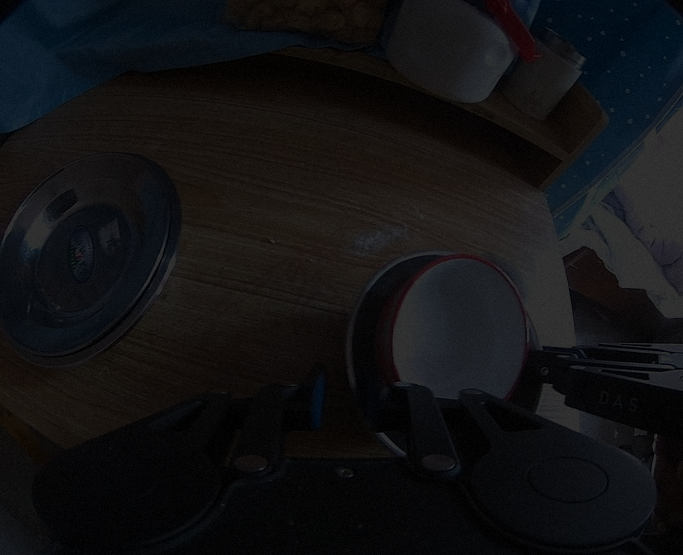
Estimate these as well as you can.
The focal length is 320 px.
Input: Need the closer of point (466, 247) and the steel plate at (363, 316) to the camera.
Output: steel plate at (363, 316)
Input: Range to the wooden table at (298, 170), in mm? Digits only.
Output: 253
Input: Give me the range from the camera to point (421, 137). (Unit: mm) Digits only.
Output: 315
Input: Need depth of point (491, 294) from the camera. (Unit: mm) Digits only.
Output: 163
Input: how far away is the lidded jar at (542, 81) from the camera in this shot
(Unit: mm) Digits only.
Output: 237
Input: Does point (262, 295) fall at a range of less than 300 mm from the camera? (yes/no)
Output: Yes
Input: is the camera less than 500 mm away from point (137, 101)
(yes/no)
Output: Yes
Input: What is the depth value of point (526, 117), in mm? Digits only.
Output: 281
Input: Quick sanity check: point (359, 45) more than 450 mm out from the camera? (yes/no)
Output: No
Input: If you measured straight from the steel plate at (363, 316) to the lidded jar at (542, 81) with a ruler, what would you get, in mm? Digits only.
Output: 329
